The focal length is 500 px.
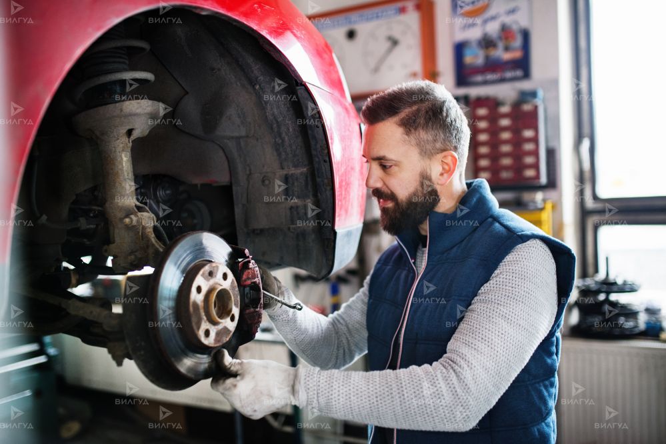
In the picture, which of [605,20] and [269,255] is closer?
[269,255]

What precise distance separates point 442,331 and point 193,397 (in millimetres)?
2210

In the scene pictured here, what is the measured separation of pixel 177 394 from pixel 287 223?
2.14m

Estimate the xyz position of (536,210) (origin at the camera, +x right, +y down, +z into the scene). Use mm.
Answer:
(979, -56, 2422)

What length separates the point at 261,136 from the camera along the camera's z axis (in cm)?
110

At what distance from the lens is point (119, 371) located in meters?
2.94

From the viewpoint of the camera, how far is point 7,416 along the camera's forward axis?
2035mm

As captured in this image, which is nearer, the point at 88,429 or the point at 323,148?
the point at 323,148

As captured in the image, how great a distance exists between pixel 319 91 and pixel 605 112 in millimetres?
2262

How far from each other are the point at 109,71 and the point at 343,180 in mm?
488

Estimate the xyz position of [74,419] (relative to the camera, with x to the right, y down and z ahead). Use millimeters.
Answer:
(-1445, 1101, 2811)

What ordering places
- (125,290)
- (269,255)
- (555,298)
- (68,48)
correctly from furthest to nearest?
(269,255)
(555,298)
(125,290)
(68,48)

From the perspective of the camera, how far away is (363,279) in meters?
3.01

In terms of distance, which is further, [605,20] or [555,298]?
[605,20]

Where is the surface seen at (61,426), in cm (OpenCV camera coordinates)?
(-146, 110, 270)

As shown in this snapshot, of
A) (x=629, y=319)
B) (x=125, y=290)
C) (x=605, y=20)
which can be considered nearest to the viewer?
(x=125, y=290)

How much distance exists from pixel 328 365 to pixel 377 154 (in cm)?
55

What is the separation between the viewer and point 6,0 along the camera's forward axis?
0.53m

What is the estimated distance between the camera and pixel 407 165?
1.07 metres

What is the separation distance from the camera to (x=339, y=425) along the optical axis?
259 centimetres

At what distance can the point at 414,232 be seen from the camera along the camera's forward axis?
117cm

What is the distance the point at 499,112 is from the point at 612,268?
1.07 meters

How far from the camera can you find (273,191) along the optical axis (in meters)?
1.12
